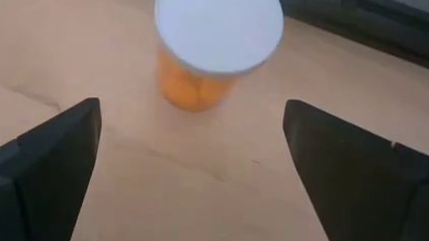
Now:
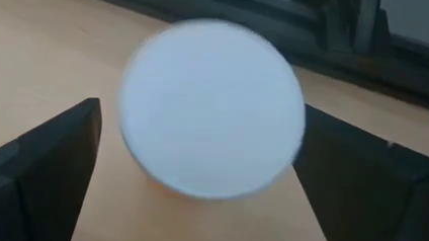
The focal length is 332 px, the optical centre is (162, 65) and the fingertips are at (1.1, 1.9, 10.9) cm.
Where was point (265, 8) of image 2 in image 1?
out of view
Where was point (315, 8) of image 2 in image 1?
out of view
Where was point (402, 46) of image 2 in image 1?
out of view
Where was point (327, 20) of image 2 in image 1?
out of view
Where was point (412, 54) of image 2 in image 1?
[375, 5]
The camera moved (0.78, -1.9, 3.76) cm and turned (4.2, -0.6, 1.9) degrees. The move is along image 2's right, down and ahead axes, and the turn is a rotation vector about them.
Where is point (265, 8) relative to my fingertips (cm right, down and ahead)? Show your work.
Match in image 1: out of view, so can't triangulate
Estimated depth ≈ 16.5 cm
Right of the camera = (x − centre x) × depth / focal length = (265 − 162) × 16.5 / 332 = 5.1 cm
Down from the camera = (y − centre y) × depth / focal length = (8 − 65) × 16.5 / 332 = -2.8 cm
From the fingertips = (right, down, depth) − fingertips = (5.1, -2.8, 16.5) − (1.1, 1.9, 10.9) = (4.0, -4.7, 5.6) cm
Between the fingers? no
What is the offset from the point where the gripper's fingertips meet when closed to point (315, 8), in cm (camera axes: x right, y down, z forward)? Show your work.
Match in image 1: out of view, so can't triangulate
Estimated depth ≈ 16.6 cm
Right of the camera = (x − centre x) × depth / focal length = (315 − 162) × 16.6 / 332 = 7.7 cm
Down from the camera = (y − centre y) × depth / focal length = (8 − 65) × 16.6 / 332 = -2.9 cm
From the fingertips = (right, down, depth) − fingertips = (7.7, -2.9, 16.6) − (1.1, 1.9, 10.9) = (6.6, -4.8, 5.7) cm
Between the fingers? no
